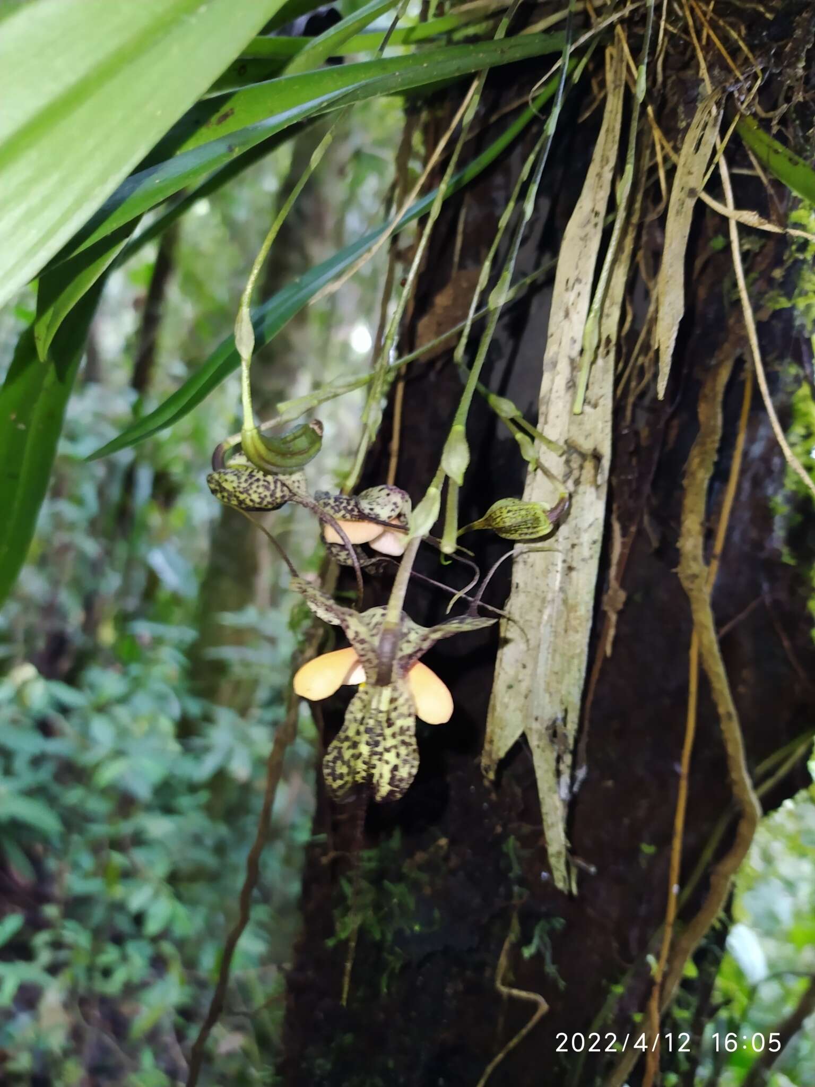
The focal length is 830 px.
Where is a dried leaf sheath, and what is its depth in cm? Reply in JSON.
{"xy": [580, 540], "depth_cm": 18.4}
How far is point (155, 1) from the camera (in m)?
0.110
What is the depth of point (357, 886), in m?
0.232
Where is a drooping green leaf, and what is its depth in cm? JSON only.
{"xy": [284, 112], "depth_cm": 15.0}
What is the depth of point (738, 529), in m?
0.225
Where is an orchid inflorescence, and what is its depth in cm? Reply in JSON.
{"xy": [371, 629], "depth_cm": 13.3}
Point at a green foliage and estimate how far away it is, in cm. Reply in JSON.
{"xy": [301, 296], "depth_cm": 20.1}
